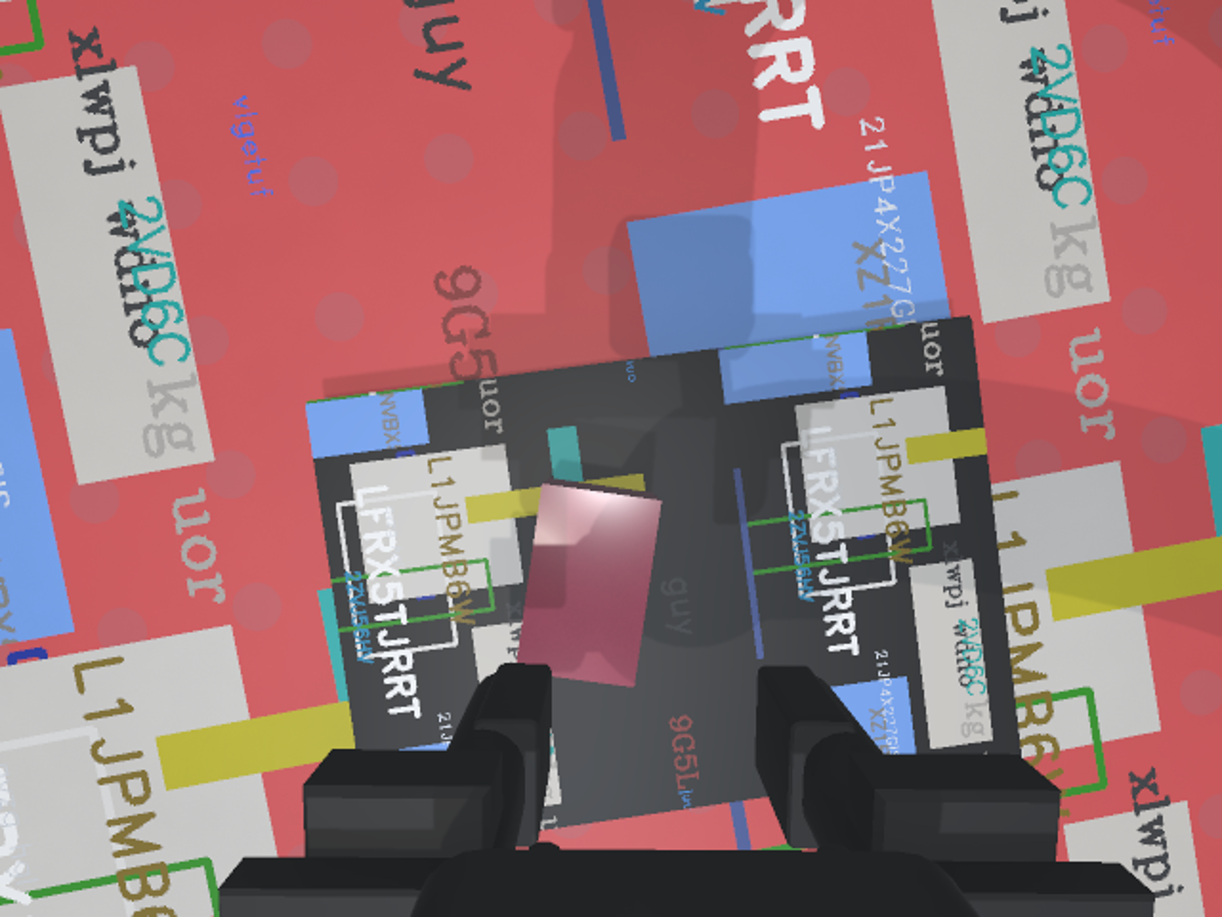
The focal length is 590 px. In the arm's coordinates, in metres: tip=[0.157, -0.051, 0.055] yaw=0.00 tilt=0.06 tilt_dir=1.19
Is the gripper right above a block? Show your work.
Block: at (589, 581)
Spot straight below the gripper: (633, 624)
Offset right in the picture ≈ -0.014 m
Offset up in the picture ≈ 0.020 m
Picture right, in the arm's axes = (cos(yaw), sin(yaw)) = (cos(0.00), sin(0.00)) = (1.000, 0.000)
Picture up, in the arm's axes = (-sin(yaw), cos(yaw)) = (0.000, 1.000)
Move = offset right × picture right + offset up × picture up = -0.014 × (1.000, 0.000) + 0.020 × (0.000, 1.000) = (-0.014, 0.020) m
Goal = tip + move = (0.157, -0.051) + (-0.014, 0.020) = (0.143, -0.031) m
Length of the move = √((-0.014)² + 0.020²) = 0.024 m
Lined up (within 0.02 m)? 0.024 ≥ 0.02, so no
